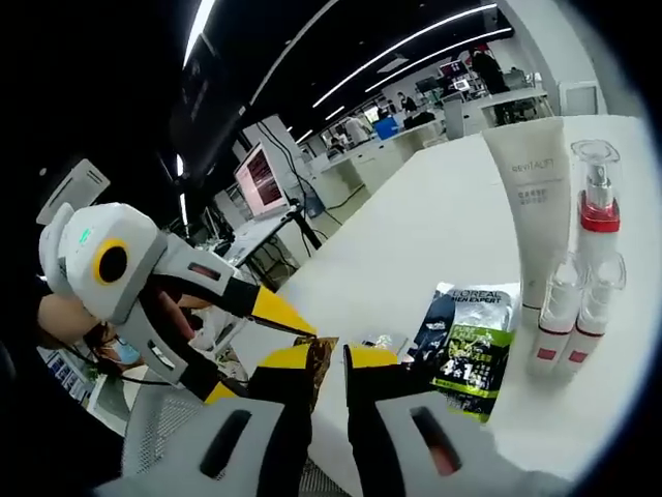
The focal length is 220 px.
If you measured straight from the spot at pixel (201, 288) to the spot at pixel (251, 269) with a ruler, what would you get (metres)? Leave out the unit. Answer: 1.64
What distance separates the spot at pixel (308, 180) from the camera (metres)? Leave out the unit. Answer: 3.79
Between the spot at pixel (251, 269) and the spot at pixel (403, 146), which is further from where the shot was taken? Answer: spot at pixel (403, 146)
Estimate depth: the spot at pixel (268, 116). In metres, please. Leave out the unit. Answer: 4.25
